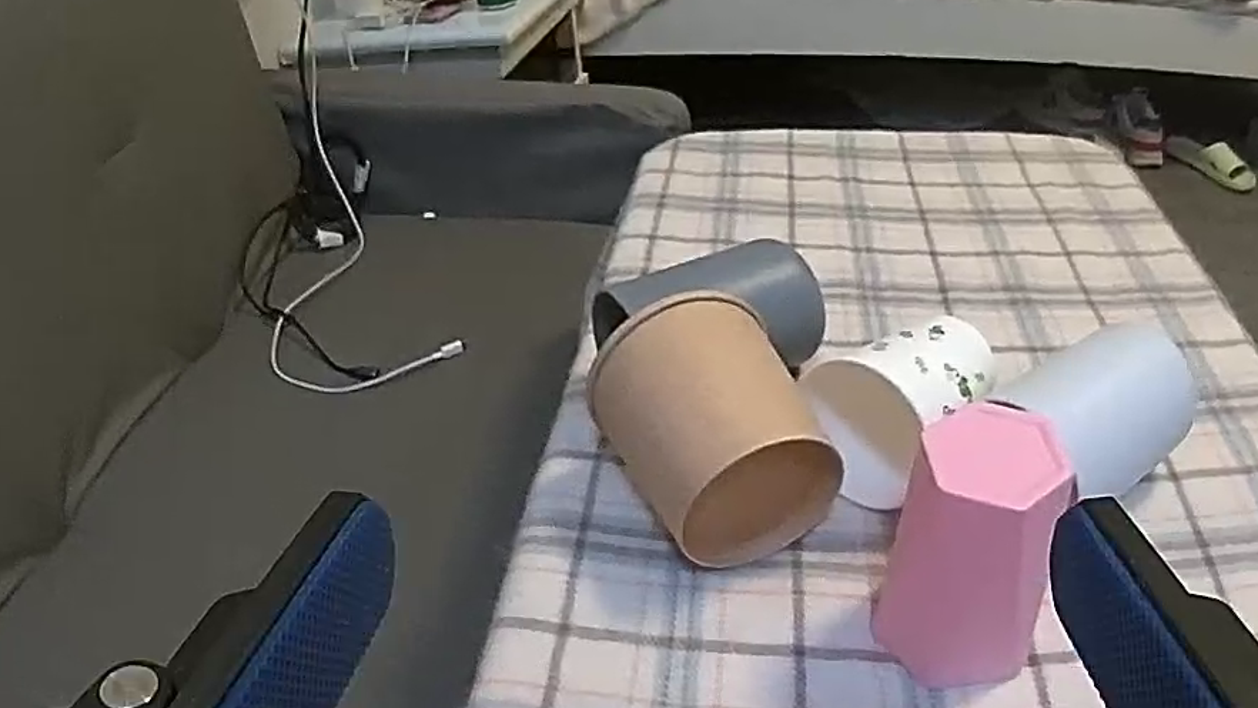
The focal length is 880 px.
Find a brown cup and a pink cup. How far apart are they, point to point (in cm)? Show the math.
Brown cup: pixel (708, 421), depth ~ 33.0 cm
Pink cup: pixel (993, 480), depth ~ 26.4 cm
Difference in the image plane ~ 9.2 cm
Depth difference = 33.0 - 26.4 = 6.6 cm
Straight-line distance = sqrt(difference in the image plane**2 + depth difference**2) = sqrt(9.2**2 + 6.6**2) = 11.3 cm
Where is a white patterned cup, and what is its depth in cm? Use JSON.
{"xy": [875, 396], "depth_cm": 36.0}
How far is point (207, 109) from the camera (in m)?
0.879
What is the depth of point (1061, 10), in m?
1.594
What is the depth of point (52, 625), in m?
0.514
